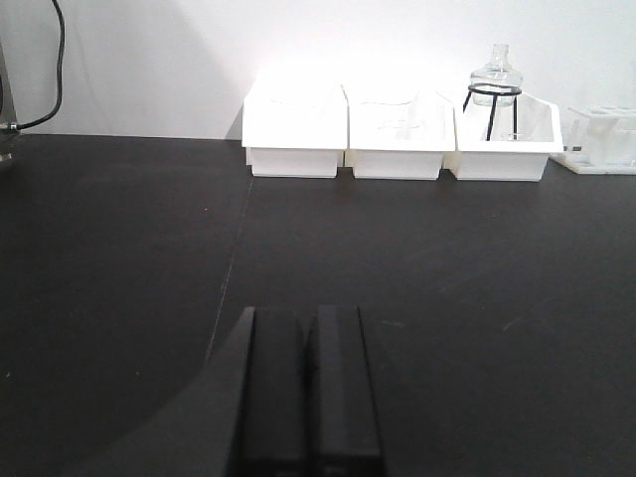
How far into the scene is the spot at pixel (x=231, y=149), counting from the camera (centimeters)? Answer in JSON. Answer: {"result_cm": 85.3}
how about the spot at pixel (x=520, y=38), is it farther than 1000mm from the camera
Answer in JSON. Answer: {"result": false}
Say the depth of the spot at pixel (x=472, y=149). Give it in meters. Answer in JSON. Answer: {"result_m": 0.701}
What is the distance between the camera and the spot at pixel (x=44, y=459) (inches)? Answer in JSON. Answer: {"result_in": 11.1}
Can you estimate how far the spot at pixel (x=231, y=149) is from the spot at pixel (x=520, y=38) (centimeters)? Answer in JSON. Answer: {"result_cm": 53.6}
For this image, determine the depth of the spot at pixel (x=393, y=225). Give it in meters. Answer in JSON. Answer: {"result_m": 0.589}
